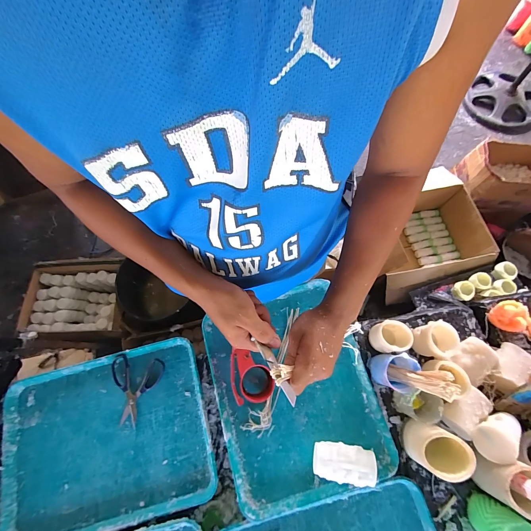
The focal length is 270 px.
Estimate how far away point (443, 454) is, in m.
0.513
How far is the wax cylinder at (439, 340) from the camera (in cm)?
62.3
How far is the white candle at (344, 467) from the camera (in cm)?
56.8
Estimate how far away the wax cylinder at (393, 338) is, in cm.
62.7
